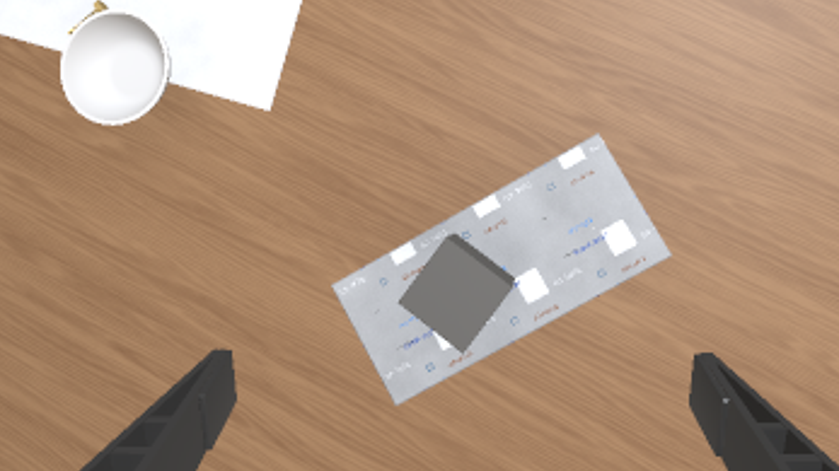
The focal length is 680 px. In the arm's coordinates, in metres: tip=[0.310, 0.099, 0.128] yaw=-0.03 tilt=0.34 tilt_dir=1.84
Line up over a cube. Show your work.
Cube: at (458, 291)
Spot straight below the gripper: (496, 286)
Offset right in the picture ≈ -0.019 m
Offset up in the picture ≈ -0.003 m
Picture right, in the arm's axes = (cos(yaw), sin(yaw)) = (cos(-0.03), sin(-0.03)) = (1.000, -0.030)
Picture up, in the arm's axes = (-sin(yaw), cos(yaw)) = (0.030, 1.000)
Move = offset right × picture right + offset up × picture up = -0.019 × (1.000, -0.030) + (-0.003) × (0.030, 1.000) = (-0.019, -0.002) m
New position = tip + move = (0.310, 0.099) + (-0.019, -0.002) = (0.291, 0.097) m
Distance to move = √((-0.019)² + (-0.002)²) = 0.019 m
Lined up before moving (within 0.02 m)? 0.019 < 0.02, so yes
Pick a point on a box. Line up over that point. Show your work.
Box: at (530, 237)
Spot straight below the gripper: (496, 286)
Offset right in the picture ≈ 0.015 m
Offset up in the picture ≈ 0.021 m
Picture right, in the arm's axes = (cos(yaw), sin(yaw)) = (cos(-0.03), sin(-0.03)) = (1.000, -0.030)
Picture up, in the arm's axes = (-sin(yaw), cos(yaw)) = (0.030, 1.000)
Move = offset right × picture right + offset up × picture up = 0.015 × (1.000, -0.030) + 0.021 × (0.030, 1.000) = (0.016, 0.021) m
New position = tip + move = (0.310, 0.099) + (0.016, 0.021) = (0.326, 0.120) m
Distance to move = √(0.016² + 0.021²) = 0.026 m
Lined up before moving (within 0.02 m)? 0.026 ≥ 0.02, so no
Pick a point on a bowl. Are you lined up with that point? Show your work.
Bowl: at (114, 66)
Spot straight below the gripper: (496, 286)
Offset right in the picture ≈ -0.289 m
Offset up in the picture ≈ 0.141 m
Picture right, in the arm's axes = (cos(yaw), sin(yaw)) = (cos(-0.03), sin(-0.03)) = (1.000, -0.030)
Picture up, in the arm's axes = (-sin(yaw), cos(yaw)) = (0.030, 1.000)
Move = offset right × picture right + offset up × picture up = -0.289 × (1.000, -0.030) + 0.141 × (0.030, 1.000) = (-0.285, 0.150) m
New position = tip + move = (0.310, 0.099) + (-0.285, 0.150) = (0.025, 0.249) m
Distance to move = √((-0.285)² + 0.150²) = 0.322 m
Lined up (within 0.02 m)? 0.322 ≥ 0.02, so no
